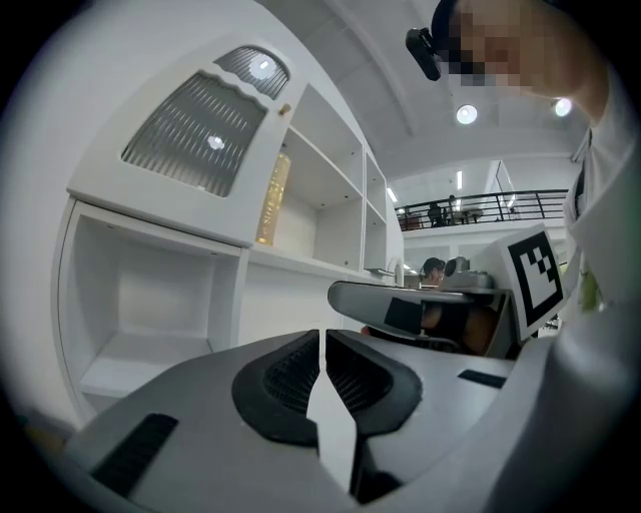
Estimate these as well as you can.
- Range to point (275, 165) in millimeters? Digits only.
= 302
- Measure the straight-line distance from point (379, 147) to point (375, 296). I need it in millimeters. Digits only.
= 5164
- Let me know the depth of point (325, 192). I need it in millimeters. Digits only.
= 583
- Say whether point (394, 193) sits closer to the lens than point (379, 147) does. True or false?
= False
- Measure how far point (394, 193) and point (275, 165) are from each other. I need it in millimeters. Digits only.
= 5404
